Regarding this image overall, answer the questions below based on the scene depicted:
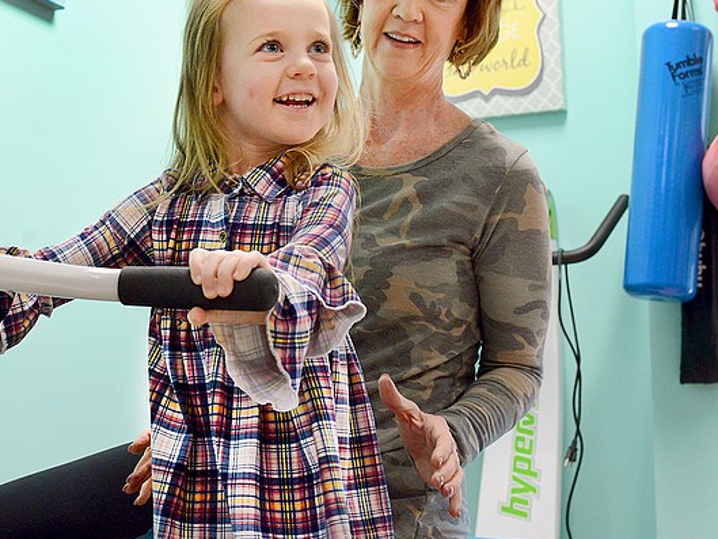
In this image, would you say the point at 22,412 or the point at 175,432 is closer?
the point at 175,432

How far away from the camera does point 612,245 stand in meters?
2.89

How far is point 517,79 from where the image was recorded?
3021mm

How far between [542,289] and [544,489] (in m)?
1.26

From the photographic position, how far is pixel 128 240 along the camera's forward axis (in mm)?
1160

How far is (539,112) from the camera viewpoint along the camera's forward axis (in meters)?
3.01

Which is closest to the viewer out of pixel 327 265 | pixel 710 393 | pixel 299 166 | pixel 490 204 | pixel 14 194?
pixel 327 265

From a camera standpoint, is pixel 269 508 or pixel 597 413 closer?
pixel 269 508

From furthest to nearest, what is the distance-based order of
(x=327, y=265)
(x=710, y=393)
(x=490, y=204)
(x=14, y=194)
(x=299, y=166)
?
(x=710, y=393) → (x=14, y=194) → (x=490, y=204) → (x=299, y=166) → (x=327, y=265)

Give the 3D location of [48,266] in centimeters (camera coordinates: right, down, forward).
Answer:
(-22, 0, 71)

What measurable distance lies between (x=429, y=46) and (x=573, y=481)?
1.76 m

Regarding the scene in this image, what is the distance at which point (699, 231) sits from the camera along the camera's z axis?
7.85ft

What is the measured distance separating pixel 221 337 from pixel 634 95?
7.42 feet

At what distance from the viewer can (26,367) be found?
2.02 m

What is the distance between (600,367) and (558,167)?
0.58 meters

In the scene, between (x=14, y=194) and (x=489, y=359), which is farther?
(x=14, y=194)

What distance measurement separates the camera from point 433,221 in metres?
1.39

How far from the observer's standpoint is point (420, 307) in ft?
4.52

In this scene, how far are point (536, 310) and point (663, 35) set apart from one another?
51.2 inches

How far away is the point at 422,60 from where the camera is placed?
1490 millimetres

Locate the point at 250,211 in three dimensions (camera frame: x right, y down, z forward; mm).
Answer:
(-121, -65, 1136)

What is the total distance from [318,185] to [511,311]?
14.7 inches

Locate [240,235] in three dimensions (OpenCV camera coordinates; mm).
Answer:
(-131, -37, 1123)
